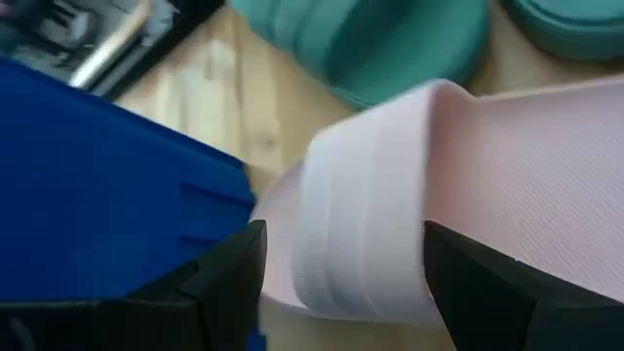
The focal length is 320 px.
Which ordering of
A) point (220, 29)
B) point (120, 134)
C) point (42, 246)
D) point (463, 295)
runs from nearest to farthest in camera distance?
point (463, 295) < point (42, 246) < point (120, 134) < point (220, 29)

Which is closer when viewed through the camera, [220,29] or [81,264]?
[81,264]

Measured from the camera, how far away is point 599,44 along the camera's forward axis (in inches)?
5.22

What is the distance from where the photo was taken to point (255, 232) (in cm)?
9.3

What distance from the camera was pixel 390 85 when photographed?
0.18m

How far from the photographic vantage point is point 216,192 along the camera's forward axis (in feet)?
0.69

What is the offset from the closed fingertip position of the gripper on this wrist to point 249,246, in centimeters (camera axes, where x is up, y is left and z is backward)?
(0.0, 2.8, 2.6)

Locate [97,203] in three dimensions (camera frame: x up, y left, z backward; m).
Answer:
(-0.013, 0.100, -0.144)

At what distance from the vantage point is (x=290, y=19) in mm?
195

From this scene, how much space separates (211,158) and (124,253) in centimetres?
9.3

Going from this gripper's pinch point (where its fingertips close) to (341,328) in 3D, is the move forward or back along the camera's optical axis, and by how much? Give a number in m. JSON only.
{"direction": "forward", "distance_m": 0.072}

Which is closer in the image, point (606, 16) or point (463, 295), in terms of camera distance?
point (463, 295)

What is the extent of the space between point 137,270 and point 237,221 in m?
0.08

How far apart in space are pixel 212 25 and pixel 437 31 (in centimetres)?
28.4

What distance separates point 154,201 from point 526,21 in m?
0.21

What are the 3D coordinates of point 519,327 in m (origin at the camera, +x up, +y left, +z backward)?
(-0.030, -0.040, -0.061)

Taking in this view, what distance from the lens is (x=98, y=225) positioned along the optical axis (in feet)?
0.46

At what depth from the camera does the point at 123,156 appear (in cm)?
16.5

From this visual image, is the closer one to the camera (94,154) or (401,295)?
(401,295)

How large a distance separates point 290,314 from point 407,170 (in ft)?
0.44

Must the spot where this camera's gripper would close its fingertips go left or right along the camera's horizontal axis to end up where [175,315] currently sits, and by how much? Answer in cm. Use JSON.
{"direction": "left", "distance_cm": 3.3}

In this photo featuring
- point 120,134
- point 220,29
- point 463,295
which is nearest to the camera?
point 463,295

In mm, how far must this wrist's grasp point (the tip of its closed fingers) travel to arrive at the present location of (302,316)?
111

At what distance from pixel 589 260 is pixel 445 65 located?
0.11 metres

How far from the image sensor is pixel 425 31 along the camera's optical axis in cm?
17.5

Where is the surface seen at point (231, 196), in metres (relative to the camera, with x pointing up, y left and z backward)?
(-0.015, 0.058, -0.219)

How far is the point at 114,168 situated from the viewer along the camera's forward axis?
158 mm
